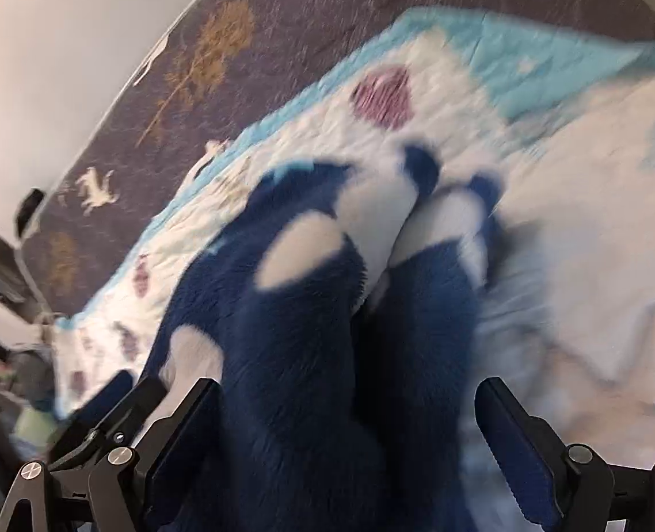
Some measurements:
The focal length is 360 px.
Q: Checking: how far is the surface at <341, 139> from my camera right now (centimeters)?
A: 44.4 cm.
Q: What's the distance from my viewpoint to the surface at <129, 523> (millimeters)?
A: The camera is 47 mm from the surface at <129, 523>.
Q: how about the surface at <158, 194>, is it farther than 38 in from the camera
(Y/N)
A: N.
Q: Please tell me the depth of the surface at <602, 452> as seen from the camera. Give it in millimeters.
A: About 97 mm.
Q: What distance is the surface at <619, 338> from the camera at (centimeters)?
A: It's 12.2 cm away.
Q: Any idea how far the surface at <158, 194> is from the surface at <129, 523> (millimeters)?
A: The distance is about 782 mm.
